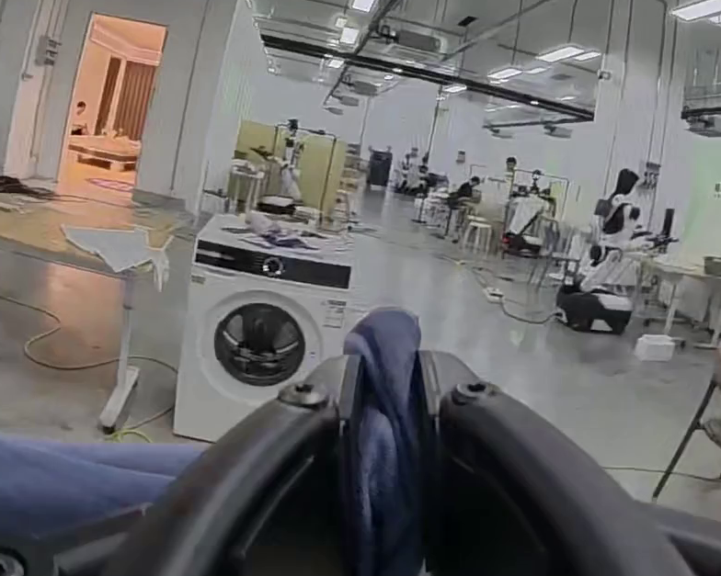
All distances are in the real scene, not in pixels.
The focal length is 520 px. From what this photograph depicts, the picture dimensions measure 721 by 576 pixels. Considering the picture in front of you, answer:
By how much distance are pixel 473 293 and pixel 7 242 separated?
481.2 centimetres

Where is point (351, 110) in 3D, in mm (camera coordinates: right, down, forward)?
(-163, -2889, 8229)

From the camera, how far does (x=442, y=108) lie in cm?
810.4

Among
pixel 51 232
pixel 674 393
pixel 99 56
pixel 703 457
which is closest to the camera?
pixel 51 232

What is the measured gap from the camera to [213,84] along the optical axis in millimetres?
6281

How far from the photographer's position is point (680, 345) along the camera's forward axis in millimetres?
4472

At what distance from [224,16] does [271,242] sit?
17.837 feet

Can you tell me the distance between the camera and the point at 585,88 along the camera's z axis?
799.1 centimetres

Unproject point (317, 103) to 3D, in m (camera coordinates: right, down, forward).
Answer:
(-0.718, -2.937, 8.019)

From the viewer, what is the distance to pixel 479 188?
8.228m

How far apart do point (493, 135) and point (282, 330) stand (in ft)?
24.068

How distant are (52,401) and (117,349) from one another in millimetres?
692

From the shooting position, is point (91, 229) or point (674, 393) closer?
point (91, 229)

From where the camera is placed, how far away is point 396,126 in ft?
27.182

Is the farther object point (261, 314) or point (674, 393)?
point (674, 393)

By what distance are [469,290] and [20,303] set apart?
4.436 metres

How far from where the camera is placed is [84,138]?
6.434m

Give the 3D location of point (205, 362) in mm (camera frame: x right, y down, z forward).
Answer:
(-594, 308, 2000)

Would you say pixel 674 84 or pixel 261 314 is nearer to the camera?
pixel 261 314

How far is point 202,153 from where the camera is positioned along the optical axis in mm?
6484

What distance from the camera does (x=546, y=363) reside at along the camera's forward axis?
3.769 metres

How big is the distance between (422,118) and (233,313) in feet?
23.448

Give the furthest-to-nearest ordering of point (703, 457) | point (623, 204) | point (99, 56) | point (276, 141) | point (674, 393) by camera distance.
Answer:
point (276, 141) → point (99, 56) → point (623, 204) → point (674, 393) → point (703, 457)
